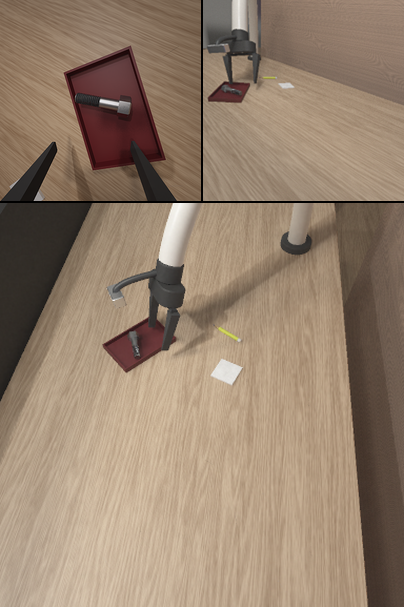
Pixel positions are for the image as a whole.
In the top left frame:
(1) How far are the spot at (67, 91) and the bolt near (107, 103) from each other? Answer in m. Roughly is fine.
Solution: Approximately 0.08 m
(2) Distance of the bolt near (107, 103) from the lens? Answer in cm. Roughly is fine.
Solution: Approximately 12 cm
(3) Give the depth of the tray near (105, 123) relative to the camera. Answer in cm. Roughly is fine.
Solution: Approximately 14 cm
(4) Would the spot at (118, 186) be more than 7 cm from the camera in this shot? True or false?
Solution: True
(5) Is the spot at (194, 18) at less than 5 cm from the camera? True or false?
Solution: False
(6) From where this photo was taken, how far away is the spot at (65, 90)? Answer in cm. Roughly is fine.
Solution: Approximately 16 cm
